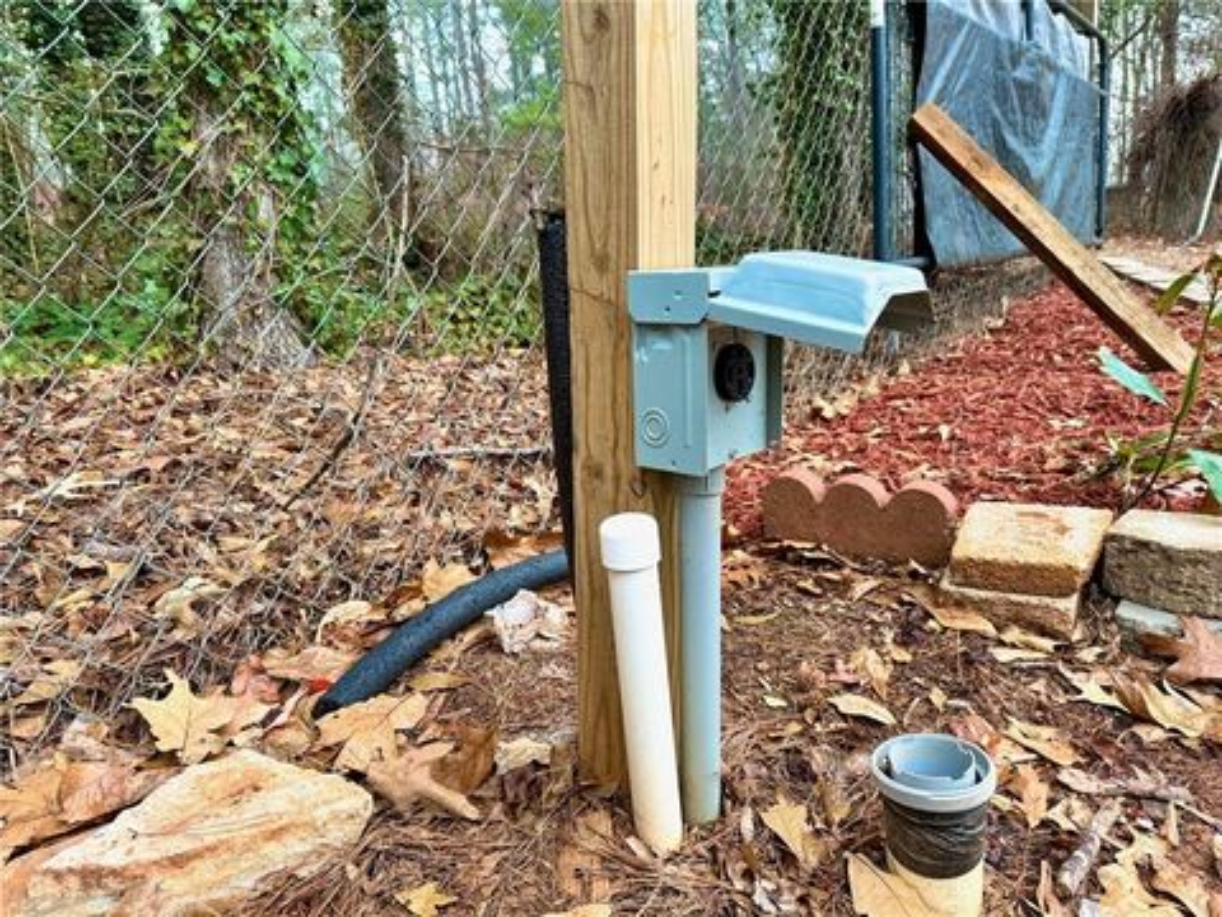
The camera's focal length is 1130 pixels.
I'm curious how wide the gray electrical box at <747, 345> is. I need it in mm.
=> About 150 millimeters.
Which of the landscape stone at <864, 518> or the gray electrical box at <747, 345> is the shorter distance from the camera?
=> The gray electrical box.
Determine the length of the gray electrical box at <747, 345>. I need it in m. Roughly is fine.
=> About 0.26 meters.
